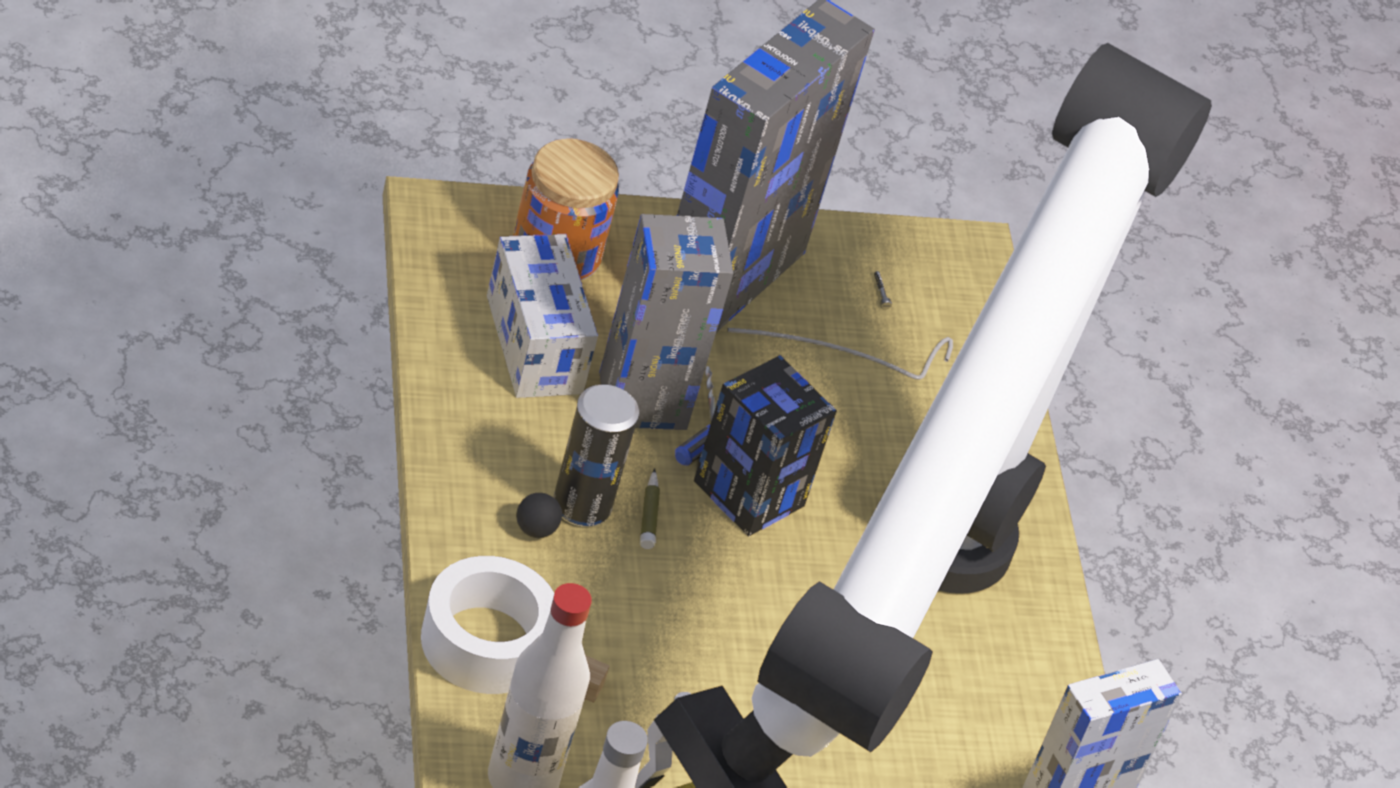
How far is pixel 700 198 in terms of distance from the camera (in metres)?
3.284

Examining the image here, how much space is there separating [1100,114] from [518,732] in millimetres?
680

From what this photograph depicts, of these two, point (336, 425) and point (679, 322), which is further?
point (336, 425)

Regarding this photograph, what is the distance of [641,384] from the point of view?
3.263 meters

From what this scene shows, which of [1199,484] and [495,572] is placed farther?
[1199,484]

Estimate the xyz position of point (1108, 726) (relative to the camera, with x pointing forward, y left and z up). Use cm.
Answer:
(296.2, -32.9, -26.8)

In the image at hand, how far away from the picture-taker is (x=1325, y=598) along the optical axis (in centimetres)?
422.1

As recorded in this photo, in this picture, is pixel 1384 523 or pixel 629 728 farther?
pixel 1384 523

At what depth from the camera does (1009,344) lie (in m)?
2.838

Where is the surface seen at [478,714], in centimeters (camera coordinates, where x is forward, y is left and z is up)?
(305.2, 18.4, -26.6)

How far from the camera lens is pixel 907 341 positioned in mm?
3451

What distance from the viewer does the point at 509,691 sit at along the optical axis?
2.933 meters

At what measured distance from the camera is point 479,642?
3042mm

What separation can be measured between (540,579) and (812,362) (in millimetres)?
431

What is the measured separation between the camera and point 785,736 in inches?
107.59

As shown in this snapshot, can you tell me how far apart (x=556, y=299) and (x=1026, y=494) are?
0.454 metres

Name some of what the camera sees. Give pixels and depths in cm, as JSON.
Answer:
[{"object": "box", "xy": [775, 144], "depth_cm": 324.2}, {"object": "bolt", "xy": [885, 300], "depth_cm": 346.7}]

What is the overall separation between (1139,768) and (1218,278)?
1598 millimetres
